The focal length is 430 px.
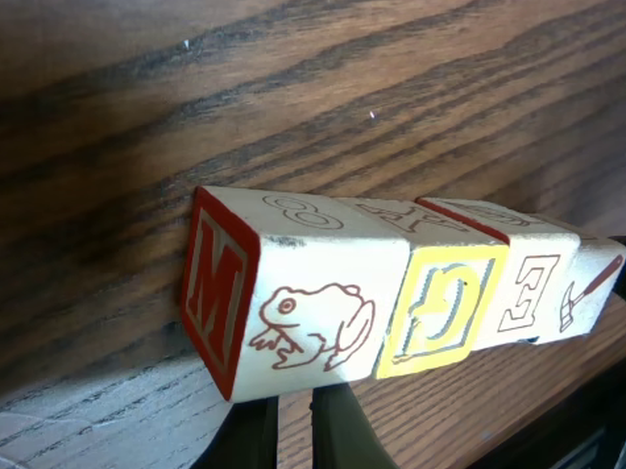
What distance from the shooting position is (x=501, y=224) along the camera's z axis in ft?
0.335

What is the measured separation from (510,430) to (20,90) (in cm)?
23.8

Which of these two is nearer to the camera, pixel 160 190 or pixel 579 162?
pixel 160 190

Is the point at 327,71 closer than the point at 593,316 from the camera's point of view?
Yes

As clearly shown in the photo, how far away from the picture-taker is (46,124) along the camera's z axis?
0.065 meters

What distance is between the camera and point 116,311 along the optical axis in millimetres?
83

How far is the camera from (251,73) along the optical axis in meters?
0.080

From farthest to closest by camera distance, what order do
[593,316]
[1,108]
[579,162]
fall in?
[579,162]
[593,316]
[1,108]

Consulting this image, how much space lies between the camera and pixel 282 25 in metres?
0.080

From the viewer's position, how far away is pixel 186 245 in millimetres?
86

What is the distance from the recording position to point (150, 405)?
9.6 centimetres

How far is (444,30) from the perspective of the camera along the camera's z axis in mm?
100

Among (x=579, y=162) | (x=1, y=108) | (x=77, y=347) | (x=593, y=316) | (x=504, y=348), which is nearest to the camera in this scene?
(x=1, y=108)

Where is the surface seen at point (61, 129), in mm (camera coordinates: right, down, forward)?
(-41, -17, 67)

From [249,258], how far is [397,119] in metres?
0.058

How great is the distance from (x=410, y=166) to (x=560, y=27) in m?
0.059

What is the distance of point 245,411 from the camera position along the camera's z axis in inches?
2.79

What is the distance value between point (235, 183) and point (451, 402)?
0.441ft

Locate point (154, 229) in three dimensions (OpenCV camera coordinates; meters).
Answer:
(-0.031, -0.001, 0.081)

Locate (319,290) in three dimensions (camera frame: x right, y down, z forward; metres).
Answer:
(0.001, 0.009, 0.068)

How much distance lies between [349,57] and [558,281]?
0.247 ft

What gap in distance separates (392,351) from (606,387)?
0.721 feet

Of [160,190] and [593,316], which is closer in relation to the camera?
[160,190]
